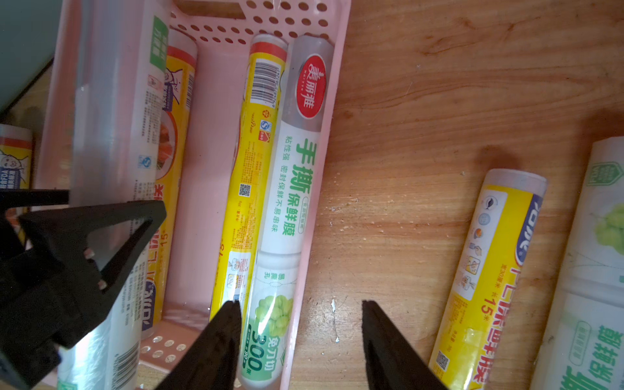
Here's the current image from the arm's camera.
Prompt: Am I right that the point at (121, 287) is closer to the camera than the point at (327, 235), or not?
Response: Yes

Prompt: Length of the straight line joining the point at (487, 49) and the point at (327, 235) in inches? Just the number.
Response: 9.3

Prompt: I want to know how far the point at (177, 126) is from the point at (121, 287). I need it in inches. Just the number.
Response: 6.2

